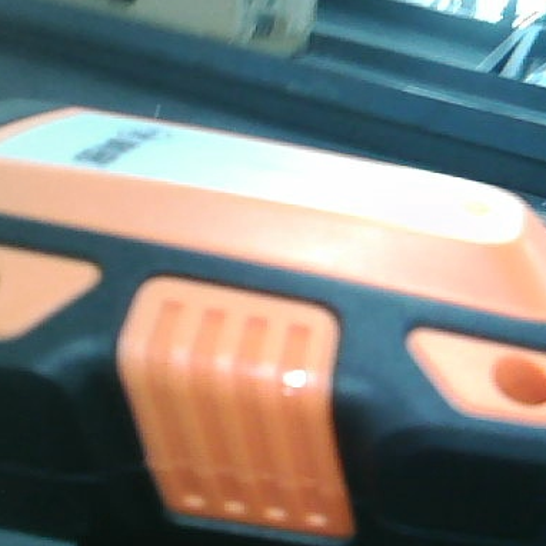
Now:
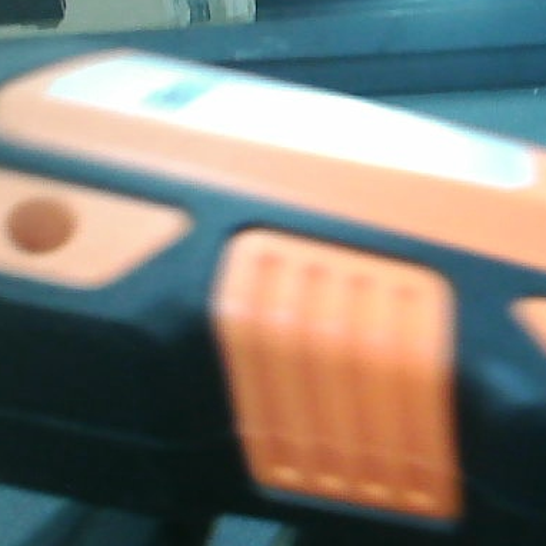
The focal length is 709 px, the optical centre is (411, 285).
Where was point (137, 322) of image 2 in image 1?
moved
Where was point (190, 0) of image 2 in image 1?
[258, 16]
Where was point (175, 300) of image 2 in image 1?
moved
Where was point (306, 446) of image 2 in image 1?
moved
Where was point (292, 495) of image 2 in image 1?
moved
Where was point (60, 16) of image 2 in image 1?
out of view
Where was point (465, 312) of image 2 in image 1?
moved
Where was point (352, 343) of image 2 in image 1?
moved
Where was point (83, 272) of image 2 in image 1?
moved
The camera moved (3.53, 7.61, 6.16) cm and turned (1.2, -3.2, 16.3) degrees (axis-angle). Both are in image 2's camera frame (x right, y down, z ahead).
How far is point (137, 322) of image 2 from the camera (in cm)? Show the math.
Match in image 1: it moved, so can't triangulate
Depth by eye: about 5.4 cm
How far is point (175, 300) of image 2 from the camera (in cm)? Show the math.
Match in image 1: it moved, so can't triangulate
Depth by eye: about 5.5 cm
